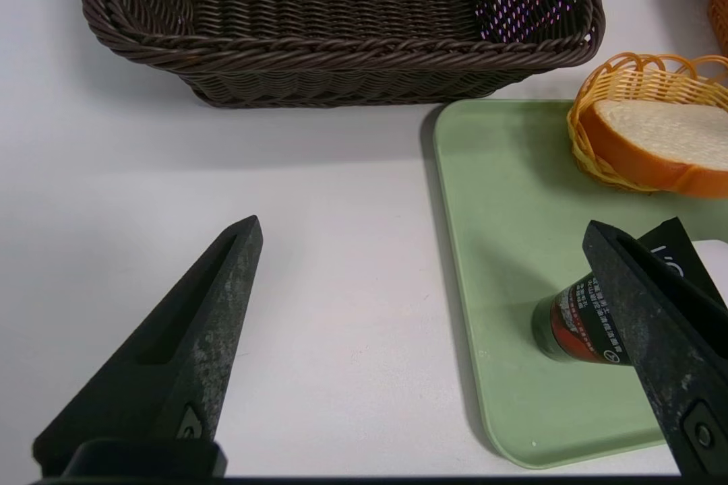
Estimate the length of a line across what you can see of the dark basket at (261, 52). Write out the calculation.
Physical span ~ 26.8 cm
Edges: (116, 53), (594, 53)
Span in pixels = 594 - 116 = 478 px
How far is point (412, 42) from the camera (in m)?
0.241
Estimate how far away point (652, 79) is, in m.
0.342
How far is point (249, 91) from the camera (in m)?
0.284
